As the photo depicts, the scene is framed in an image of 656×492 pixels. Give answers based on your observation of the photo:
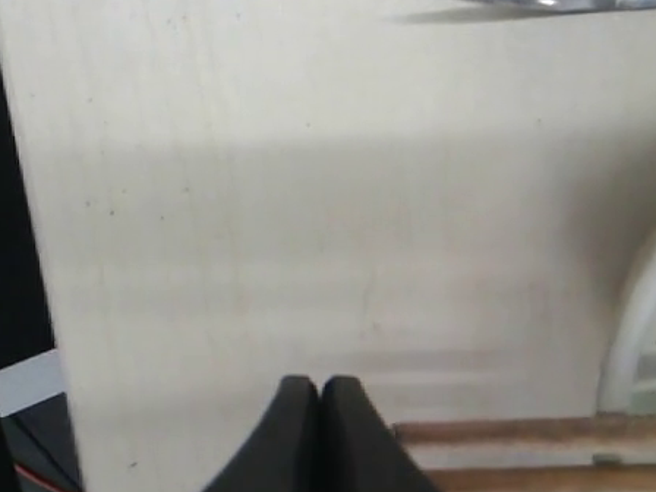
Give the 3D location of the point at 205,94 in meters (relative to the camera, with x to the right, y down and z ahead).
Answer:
(-0.027, -0.034, 0.159)

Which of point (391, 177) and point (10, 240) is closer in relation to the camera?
point (391, 177)

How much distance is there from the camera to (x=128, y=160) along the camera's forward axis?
163 mm

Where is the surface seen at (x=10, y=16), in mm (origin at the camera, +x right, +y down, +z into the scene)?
(-68, -49, 155)

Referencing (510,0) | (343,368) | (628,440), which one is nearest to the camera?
(628,440)

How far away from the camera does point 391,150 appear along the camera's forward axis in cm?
16.2

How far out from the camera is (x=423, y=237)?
6.55 inches

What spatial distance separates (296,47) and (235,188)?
0.034 m

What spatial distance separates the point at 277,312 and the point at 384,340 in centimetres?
2.6

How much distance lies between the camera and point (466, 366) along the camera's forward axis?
0.568 ft

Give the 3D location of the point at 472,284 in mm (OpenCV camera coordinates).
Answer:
(33, 9, 169)

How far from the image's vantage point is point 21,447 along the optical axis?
42.86 inches

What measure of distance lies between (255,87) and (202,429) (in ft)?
0.278

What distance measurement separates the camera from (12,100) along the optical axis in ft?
0.520

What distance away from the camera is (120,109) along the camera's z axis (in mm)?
160

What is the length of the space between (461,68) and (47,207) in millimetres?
98

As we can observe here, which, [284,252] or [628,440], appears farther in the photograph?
[284,252]

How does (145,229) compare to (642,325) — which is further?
(145,229)

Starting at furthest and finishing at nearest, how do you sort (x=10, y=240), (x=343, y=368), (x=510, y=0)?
1. (x=10, y=240)
2. (x=343, y=368)
3. (x=510, y=0)

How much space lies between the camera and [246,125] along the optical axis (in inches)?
6.33

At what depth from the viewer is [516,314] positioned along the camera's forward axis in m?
0.170

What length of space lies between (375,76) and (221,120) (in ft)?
0.116

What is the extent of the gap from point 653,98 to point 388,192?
0.059 metres
